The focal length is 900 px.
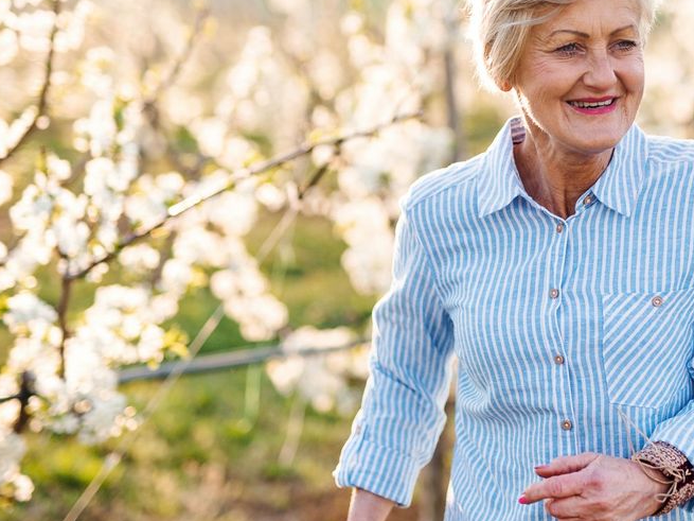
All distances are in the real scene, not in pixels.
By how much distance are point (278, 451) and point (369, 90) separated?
2.68 meters

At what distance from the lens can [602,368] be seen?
1.51 meters

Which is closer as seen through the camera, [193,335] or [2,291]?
[2,291]

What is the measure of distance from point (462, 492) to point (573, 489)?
421 millimetres

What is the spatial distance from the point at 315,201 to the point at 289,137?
7636 millimetres

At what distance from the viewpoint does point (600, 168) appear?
160 cm

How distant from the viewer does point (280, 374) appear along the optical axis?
188 inches

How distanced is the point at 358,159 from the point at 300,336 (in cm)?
97

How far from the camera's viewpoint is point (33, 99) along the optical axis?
2803mm

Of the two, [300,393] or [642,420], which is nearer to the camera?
[642,420]

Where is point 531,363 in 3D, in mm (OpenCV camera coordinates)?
(323, 180, 1560)

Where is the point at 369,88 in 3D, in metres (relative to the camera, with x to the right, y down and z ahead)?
(0.10, -0.79, 4.14)

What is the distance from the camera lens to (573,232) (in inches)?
62.1

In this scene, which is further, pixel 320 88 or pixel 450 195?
pixel 320 88

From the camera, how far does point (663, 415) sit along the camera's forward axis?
151cm

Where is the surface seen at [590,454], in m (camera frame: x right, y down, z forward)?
(0.38, 0.30, 1.37)

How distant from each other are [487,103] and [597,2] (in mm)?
24763

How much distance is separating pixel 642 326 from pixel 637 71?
444mm

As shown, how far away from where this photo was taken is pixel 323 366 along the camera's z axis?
4.70m

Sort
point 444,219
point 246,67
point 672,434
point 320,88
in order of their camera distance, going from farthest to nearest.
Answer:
point 320,88, point 246,67, point 444,219, point 672,434

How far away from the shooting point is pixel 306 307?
379 inches

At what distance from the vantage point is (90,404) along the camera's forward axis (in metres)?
2.58

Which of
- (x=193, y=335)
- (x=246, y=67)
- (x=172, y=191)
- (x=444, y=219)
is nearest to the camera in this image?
(x=444, y=219)
